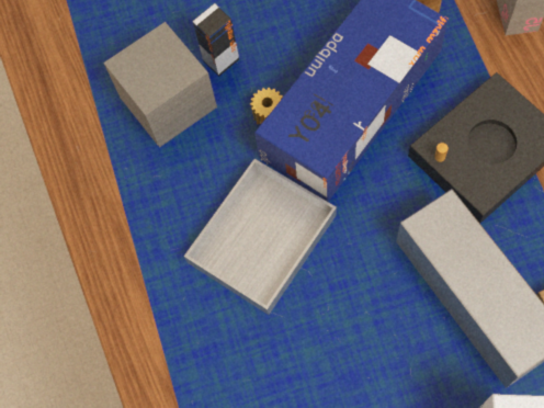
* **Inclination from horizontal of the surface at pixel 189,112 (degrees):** 90
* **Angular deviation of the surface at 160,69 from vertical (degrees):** 90
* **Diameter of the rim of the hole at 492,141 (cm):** 4
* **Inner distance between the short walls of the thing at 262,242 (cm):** 8
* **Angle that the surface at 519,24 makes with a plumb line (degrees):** 0
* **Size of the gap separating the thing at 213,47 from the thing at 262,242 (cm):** 8
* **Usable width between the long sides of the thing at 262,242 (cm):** 7
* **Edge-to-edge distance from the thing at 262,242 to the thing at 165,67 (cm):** 6
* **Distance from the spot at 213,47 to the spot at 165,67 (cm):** 4
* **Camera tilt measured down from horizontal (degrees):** 69
